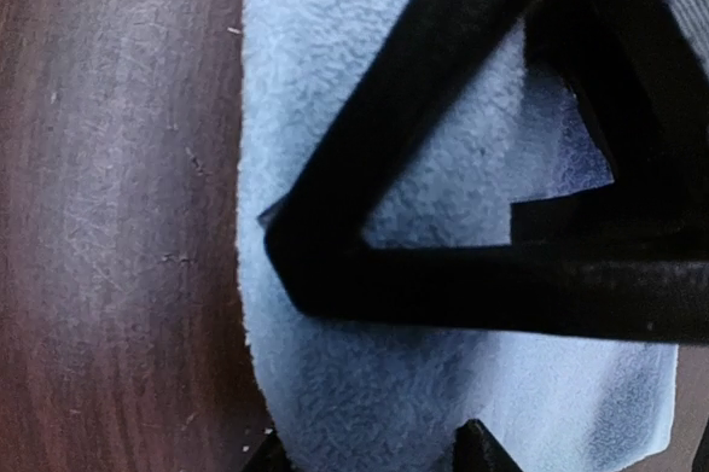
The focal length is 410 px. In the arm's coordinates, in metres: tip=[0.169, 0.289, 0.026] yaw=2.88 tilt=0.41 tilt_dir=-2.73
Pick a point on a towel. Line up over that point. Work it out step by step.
Towel: at (368, 400)
Where the gripper would land: (379, 441)
Offset right in the image: about -0.007 m
Offset up in the image: about 0.024 m
Image right, in the arm's axes = (cos(yaw), sin(yaw)) = (cos(2.88), sin(2.88)) = (-0.966, 0.259)
Image up, in the arm's axes = (-sin(yaw), cos(yaw)) = (-0.259, -0.966)
Move = offset right * image right + offset up * image up = -0.007 * (-0.966, 0.259) + 0.024 * (-0.259, -0.966) = (0.001, -0.025) m
Goal = tip + move = (0.169, 0.289) + (0.001, -0.025) = (0.170, 0.264) m
Distance to move = sqrt(0.001^2 + (-0.025)^2) = 0.025 m
Lined up to begin with (within 0.02 m)? 0.025 >= 0.02, so no
